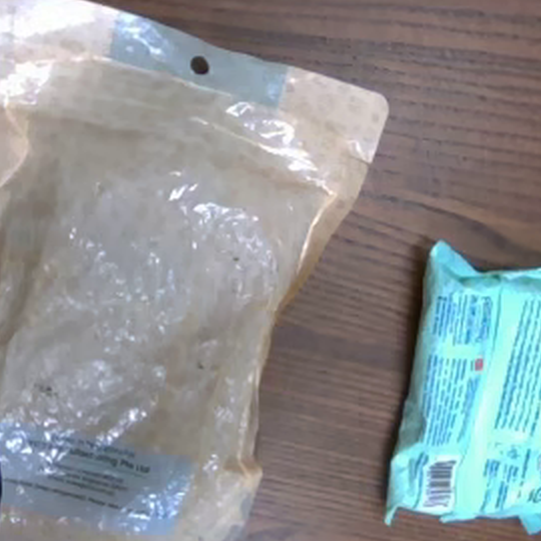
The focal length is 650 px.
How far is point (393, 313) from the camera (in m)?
0.297
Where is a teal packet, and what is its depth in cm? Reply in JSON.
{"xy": [505, 317], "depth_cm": 27.5}
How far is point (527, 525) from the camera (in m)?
0.300
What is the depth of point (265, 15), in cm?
27.9
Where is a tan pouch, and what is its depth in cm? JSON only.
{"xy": [181, 151], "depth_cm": 25.0}
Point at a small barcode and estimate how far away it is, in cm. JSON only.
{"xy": [439, 487], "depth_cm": 28.8}
